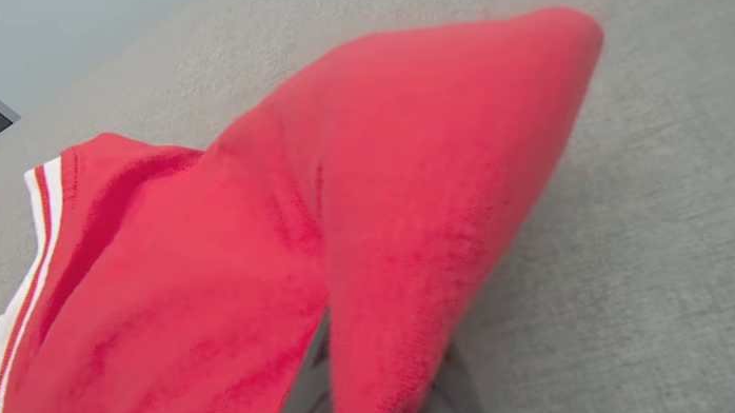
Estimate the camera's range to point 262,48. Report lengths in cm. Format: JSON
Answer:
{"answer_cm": 26.3}
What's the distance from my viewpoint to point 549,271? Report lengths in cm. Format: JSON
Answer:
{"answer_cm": 12.5}
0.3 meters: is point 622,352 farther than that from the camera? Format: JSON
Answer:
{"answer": false}
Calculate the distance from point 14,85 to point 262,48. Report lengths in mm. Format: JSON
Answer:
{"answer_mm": 728}
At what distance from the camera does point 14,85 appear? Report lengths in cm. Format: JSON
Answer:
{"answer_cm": 79.2}
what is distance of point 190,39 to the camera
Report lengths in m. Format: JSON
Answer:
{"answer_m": 0.334}
